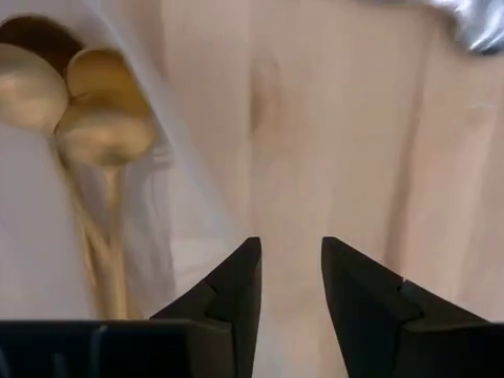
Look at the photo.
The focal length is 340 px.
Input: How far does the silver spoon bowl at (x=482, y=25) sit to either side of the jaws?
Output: 9.8 centimeters to the right
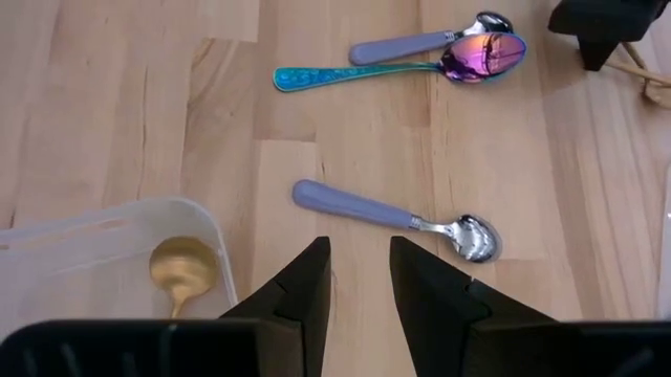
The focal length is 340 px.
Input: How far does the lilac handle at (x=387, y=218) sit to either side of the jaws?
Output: 2.8 centimeters to the right
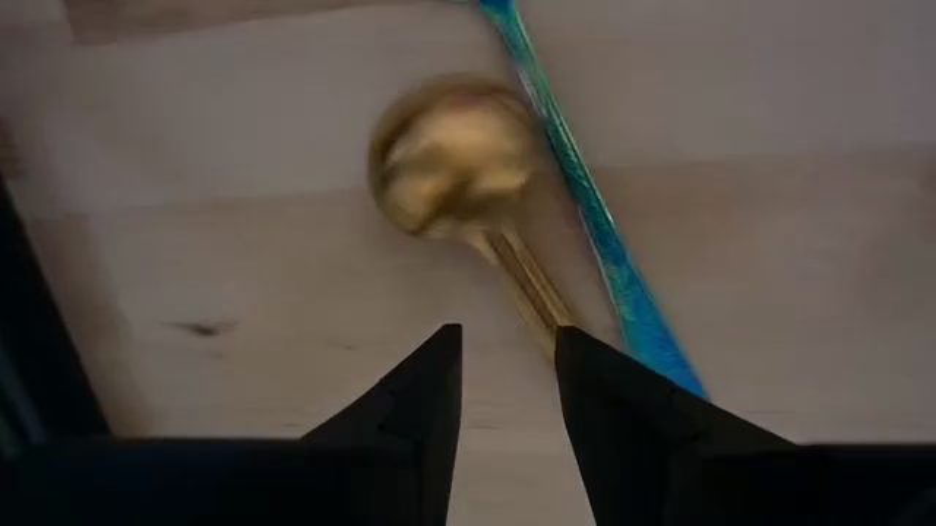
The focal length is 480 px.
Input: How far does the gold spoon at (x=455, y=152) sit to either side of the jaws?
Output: 1.4 centimeters to the left
